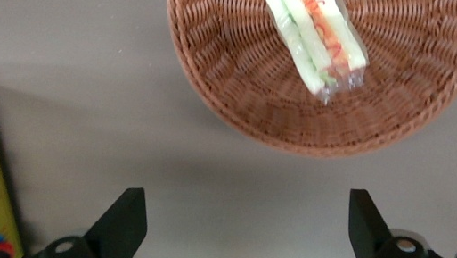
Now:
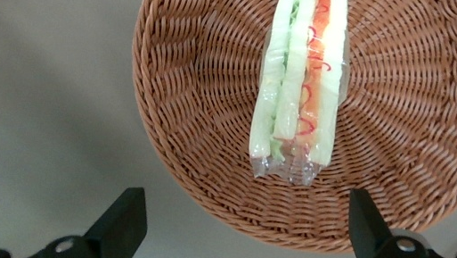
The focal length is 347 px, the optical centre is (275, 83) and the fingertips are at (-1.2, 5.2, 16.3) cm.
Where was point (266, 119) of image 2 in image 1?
[306, 63]
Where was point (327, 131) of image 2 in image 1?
[349, 42]
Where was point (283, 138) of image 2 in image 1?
[325, 68]
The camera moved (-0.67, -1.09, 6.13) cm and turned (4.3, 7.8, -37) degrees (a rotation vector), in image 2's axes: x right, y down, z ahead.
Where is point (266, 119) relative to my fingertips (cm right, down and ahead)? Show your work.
Match in image 1: (306, 63)
Lens distortion: small
With the camera's turn undone = (306, 63) rotated by (-4.3, -7.8, 37) degrees = (259, 95)
Parallax in y = 95 − 119 = -24 px
Pixels from centre = 95 − 83 = 12 px
Depth = (focal length × move down − pixels from centre × move ahead) ÷ parallax = (347 × (-1.09) − 12 × 6.13) ÷ (-24) = (-378.23 − 73.56) ÷ (-24) = -451.79 ÷ (-24) = 18.8 cm
Right of the camera = (x − centre x) × depth ÷ focal length = (266 − 275) × 18.8 ÷ 347 = -0.5 cm
Down from the camera = (y − centre y) × depth ÷ focal length = (119 − 83) × 18.8 ÷ 347 = 2.0 cm
From the fingertips = (right, down, depth) − fingertips = (-0.5, 2.0, 18.8) − (-1.2, 5.2, 16.3) = (0.7, -3.2, 2.5) cm
Between the fingers? no
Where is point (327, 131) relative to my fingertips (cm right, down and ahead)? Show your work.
Match in image 1: (349, 42)
Lens distortion: small
With the camera's turn undone = (349, 42) rotated by (-4.3, -7.8, 37) degrees = (305, 104)
Parallax in y = 104 − 131 = -27 px
Pixels from centre = 104 − 83 = 21 px
Depth = (focal length × move down − pixels from centre × move ahead) ÷ parallax = (347 × (-1.09) − 21 × 6.13) ÷ (-27) = (-378.23 − 128.73) ÷ (-27) = -506.96 ÷ (-27) = 18.8 cm
Right of the camera = (x − centre x) × depth ÷ focal length = (327 − 275) × 18.8 ÷ 347 = 2.8 cm
Down from the camera = (y − centre y) × depth ÷ focal length = (131 − 83) × 18.8 ÷ 347 = 2.6 cm
From the fingertips = (right, down, depth) − fingertips = (2.8, 2.6, 18.8) − (-1.2, 5.2, 16.3) = (4.0, -2.6, 2.5) cm
Between the fingers? no
